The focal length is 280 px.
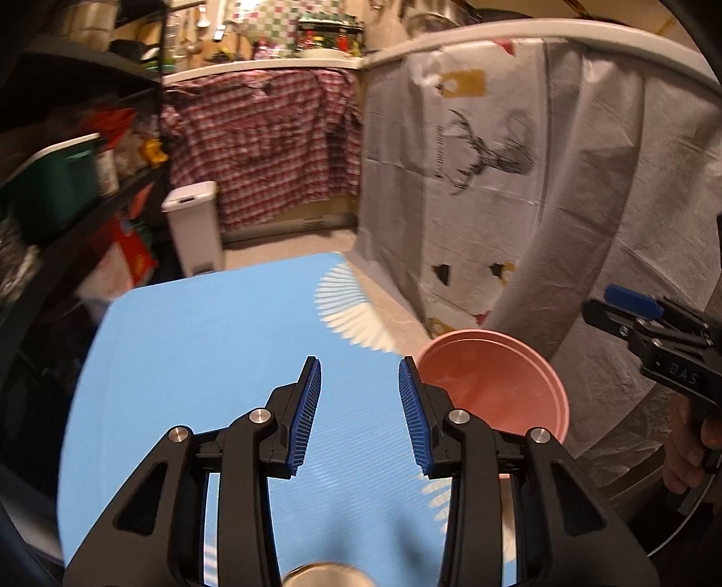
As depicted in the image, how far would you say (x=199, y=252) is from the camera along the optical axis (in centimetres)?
90.9

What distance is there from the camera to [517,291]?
413 millimetres

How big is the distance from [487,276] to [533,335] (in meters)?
0.179

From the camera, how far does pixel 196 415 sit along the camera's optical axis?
24.2 centimetres

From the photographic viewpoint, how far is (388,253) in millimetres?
982

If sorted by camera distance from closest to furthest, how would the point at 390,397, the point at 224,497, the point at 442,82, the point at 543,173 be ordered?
the point at 224,497 < the point at 390,397 < the point at 543,173 < the point at 442,82

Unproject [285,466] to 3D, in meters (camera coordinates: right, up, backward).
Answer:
(-0.020, -0.046, -0.061)

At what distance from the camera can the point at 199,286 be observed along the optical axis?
424 mm

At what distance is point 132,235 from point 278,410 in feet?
3.006

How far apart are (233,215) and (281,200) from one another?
0.218m

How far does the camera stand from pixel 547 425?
312mm

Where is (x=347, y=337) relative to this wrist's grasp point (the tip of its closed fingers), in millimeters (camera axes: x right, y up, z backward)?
(-18, -22, -225)

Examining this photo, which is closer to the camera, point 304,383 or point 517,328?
point 304,383

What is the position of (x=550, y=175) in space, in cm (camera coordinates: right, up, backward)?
(32.1, 20.0, -35.9)

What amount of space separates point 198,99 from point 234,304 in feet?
3.048

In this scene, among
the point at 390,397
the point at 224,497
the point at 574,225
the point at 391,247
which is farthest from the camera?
the point at 391,247

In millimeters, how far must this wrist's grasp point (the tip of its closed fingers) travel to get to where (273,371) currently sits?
210

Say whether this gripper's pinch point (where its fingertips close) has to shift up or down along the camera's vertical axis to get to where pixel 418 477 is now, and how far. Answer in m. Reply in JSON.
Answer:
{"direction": "down", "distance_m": 0.134}

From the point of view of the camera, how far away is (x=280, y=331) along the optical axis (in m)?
0.359

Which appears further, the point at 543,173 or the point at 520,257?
the point at 520,257

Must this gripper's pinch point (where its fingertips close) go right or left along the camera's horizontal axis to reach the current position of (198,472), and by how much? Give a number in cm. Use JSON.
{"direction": "left", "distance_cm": 4.8}

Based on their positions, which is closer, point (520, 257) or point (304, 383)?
point (304, 383)

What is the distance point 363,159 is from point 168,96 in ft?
2.844

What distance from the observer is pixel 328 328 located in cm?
37.1

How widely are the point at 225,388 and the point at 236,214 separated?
97.5 centimetres

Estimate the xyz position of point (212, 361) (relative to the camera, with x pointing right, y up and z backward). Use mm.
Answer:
(-187, -84, -305)

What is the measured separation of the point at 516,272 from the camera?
0.417m
